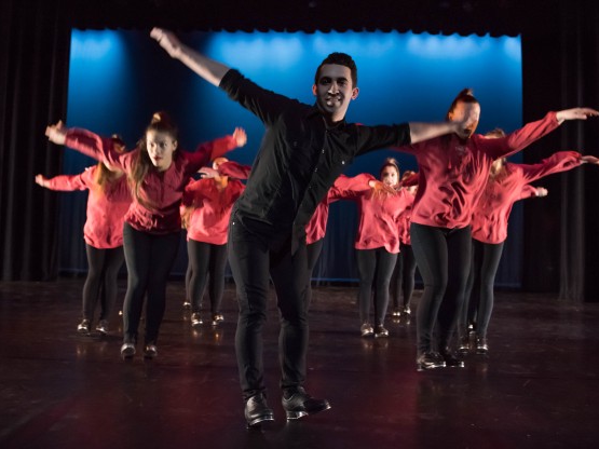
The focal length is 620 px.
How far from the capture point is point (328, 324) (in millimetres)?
5608

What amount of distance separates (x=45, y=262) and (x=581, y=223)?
7.84 metres

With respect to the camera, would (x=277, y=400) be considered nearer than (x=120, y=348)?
Yes

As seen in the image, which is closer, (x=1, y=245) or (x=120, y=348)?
(x=120, y=348)

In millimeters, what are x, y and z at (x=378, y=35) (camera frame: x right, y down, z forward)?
(1239, -2979, 9794)

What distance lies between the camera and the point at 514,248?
9.63 m

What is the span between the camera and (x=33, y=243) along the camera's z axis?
31.7 feet

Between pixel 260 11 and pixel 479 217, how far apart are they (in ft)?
18.3

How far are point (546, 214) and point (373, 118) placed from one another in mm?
3019

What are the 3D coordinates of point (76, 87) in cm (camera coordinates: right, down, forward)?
(-369, -226, 1024)

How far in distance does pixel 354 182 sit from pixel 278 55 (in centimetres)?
546

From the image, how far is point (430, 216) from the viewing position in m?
3.57

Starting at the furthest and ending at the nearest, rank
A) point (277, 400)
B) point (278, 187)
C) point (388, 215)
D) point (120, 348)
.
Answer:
point (388, 215) → point (120, 348) → point (277, 400) → point (278, 187)

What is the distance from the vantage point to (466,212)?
3591mm

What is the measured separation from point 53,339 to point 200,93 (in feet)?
20.8

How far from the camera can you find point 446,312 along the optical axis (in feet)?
12.1

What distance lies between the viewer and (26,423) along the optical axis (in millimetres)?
2470

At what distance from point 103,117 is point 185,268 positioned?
2.82 metres

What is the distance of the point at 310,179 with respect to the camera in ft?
8.13

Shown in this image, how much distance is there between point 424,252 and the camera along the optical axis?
3603mm

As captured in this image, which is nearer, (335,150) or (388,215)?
(335,150)

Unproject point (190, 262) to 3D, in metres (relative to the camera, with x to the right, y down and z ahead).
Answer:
(-1.00, 0.35, 5.67)

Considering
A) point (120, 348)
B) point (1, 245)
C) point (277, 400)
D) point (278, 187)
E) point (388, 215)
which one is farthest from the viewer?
point (1, 245)
